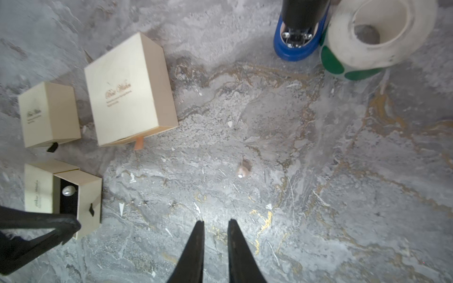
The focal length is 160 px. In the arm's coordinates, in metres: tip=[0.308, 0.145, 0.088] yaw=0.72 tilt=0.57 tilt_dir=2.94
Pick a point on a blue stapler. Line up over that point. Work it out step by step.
Blue stapler: pixel (294, 46)
Where the gripper would land: (245, 190)
Error right in the image ~ 0.044 m
Error up in the image ~ 0.126 m
Image right, in the arm's axes = (cos(yaw), sin(yaw)) = (cos(0.72), sin(0.72)) = (0.752, 0.659)
Image up, in the arm's axes = (-sin(yaw), cos(yaw)) = (-0.659, 0.752)
Move = error right * image right + error up * image up = 0.044 * (0.752, 0.659) + 0.126 * (-0.659, 0.752) = (-0.050, 0.124) m
New position = tip + move = (0.308, 0.145) + (-0.050, 0.124) = (0.258, 0.269) m
Length of the move = sqrt((-0.050)**2 + 0.124**2) = 0.134 m
Lined up before moving (within 0.02 m)? 0.134 >= 0.02, so no
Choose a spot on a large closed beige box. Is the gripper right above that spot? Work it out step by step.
Large closed beige box: pixel (130, 90)
Where the gripper would land: (245, 190)
Error right in the image ~ -0.117 m
Error up in the image ~ 0.099 m
Image right, in the arm's axes = (cos(yaw), sin(yaw)) = (cos(0.72), sin(0.72)) = (0.752, 0.659)
Image up, in the arm's axes = (-sin(yaw), cos(yaw)) = (-0.659, 0.752)
Move = error right * image right + error up * image up = -0.117 * (0.752, 0.659) + 0.099 * (-0.659, 0.752) = (-0.153, -0.003) m
New position = tip + move = (0.308, 0.145) + (-0.153, -0.003) = (0.155, 0.142) m
Length of the move = sqrt((-0.153)**2 + (-0.003)**2) = 0.153 m
Lined up (within 0.02 m)? 0.153 >= 0.02, so no
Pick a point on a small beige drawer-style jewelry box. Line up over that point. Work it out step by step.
Small beige drawer-style jewelry box: pixel (89, 193)
Where the gripper would land: (245, 190)
Error right in the image ~ -0.218 m
Error up in the image ~ -0.024 m
Image right, in the arm's axes = (cos(yaw), sin(yaw)) = (cos(0.72), sin(0.72)) = (0.752, 0.659)
Image up, in the arm's axes = (-sin(yaw), cos(yaw)) = (-0.659, 0.752)
Move = error right * image right + error up * image up = -0.218 * (0.752, 0.659) + (-0.024) * (-0.659, 0.752) = (-0.148, -0.162) m
New position = tip + move = (0.308, 0.145) + (-0.148, -0.162) = (0.160, -0.017) m
Length of the move = sqrt((-0.148)**2 + (-0.162)**2) = 0.219 m
Lined up before moving (within 0.02 m)? 0.219 >= 0.02, so no
